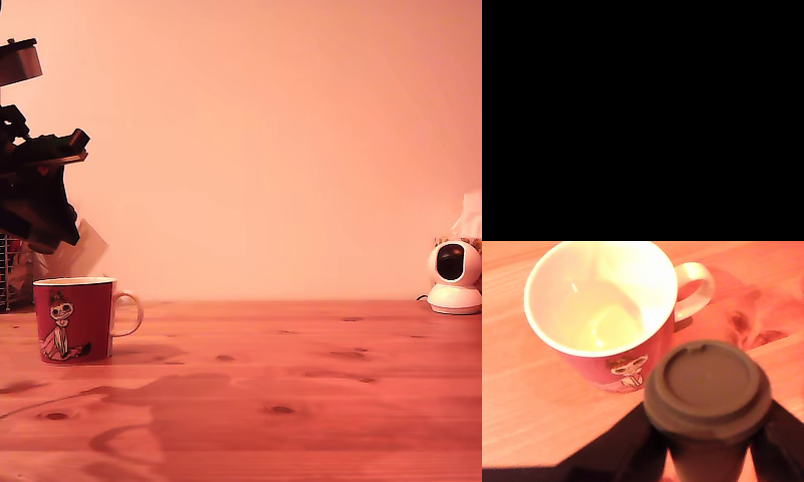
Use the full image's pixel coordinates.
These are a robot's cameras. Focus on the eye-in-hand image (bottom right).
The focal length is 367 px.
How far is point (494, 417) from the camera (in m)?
0.247
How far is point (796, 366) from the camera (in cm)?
26.9
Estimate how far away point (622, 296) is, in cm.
26.6
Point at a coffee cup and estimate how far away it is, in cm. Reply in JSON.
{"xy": [603, 298], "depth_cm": 26.5}
